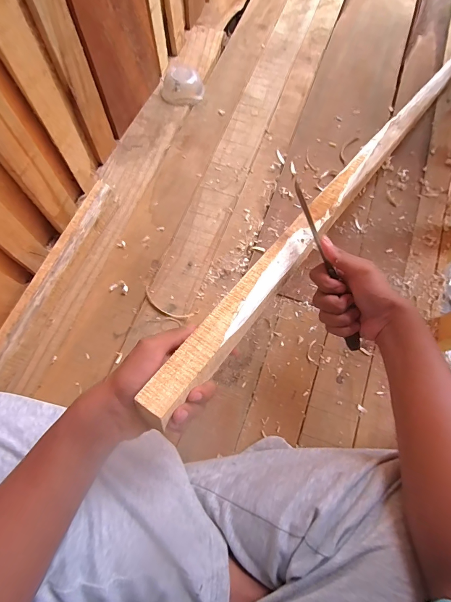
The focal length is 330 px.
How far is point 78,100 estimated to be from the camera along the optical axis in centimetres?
56.4

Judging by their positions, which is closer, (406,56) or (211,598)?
(211,598)

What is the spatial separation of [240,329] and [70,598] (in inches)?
12.11

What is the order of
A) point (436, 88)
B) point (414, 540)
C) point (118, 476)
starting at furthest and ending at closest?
point (436, 88) > point (118, 476) > point (414, 540)

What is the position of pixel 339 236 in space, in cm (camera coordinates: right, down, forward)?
(22.1, -12.6, 64.0)

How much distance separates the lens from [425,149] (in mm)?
721

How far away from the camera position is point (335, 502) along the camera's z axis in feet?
1.127

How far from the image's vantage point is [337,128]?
731 millimetres

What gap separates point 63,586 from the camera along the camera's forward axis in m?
0.312

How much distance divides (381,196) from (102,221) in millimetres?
563

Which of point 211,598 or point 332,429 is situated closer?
point 211,598

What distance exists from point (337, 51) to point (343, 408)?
0.859m

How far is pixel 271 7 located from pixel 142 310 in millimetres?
906

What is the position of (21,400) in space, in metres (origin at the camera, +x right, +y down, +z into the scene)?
(-0.248, 0.121, 0.401)

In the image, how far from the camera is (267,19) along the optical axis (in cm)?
87.7

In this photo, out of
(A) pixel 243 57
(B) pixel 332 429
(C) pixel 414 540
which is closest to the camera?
(C) pixel 414 540

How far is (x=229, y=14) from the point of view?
88.8 cm

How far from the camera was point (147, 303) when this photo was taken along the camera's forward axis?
1.944 feet

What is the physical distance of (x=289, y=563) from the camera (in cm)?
34.4

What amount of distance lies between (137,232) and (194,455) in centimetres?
41.3

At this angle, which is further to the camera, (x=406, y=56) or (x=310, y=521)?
(x=406, y=56)

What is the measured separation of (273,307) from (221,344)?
27.7cm

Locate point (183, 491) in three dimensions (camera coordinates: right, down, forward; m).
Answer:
(-0.053, 0.239, 0.414)
